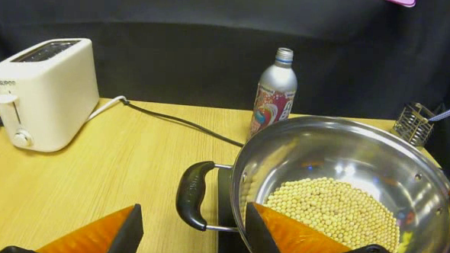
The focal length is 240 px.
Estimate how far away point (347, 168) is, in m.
0.260
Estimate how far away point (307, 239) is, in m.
0.096
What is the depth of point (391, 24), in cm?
50.7
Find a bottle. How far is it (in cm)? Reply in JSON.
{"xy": [274, 91], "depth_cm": 35.1}
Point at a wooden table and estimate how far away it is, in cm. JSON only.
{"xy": [19, 202], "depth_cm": 22.9}
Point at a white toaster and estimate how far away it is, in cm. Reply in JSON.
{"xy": [43, 91], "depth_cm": 28.0}
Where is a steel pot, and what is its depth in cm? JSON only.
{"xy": [362, 164], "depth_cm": 25.5}
